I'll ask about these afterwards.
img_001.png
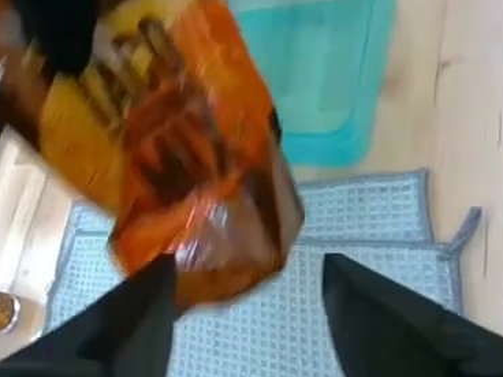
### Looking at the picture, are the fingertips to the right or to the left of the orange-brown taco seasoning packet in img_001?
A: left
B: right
B

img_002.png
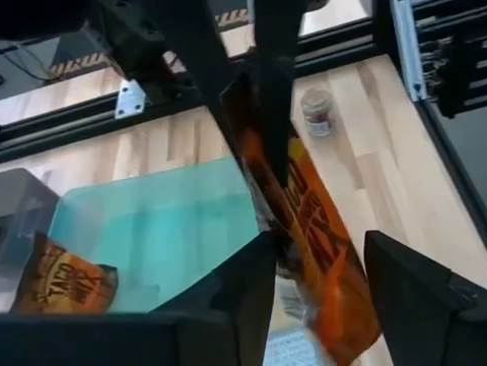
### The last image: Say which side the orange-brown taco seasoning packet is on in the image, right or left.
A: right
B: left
B

